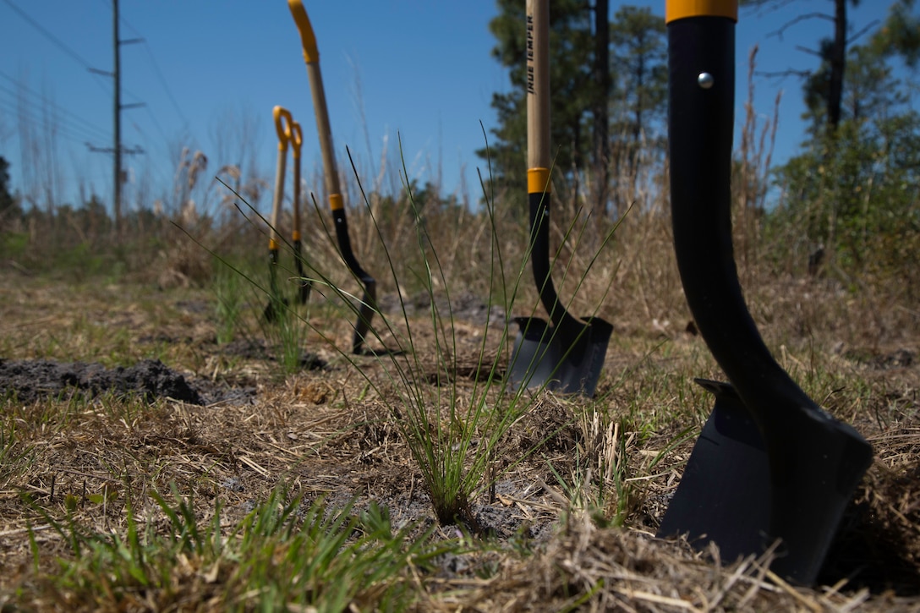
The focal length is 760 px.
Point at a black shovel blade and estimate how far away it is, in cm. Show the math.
Location: (760, 497)
Opposite edges: (677, 489), (856, 484)
Size in the image = √((856 − 677)² + (489 − 484)²) = 179 px
Physical size ≈ 12.0 cm
Distance = focal length × physical size ÷ size in the image = 760 × 12.0 ÷ 179 = 50.9 cm
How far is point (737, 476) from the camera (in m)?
0.537
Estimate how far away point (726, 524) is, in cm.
52.8
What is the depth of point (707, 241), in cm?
50.0
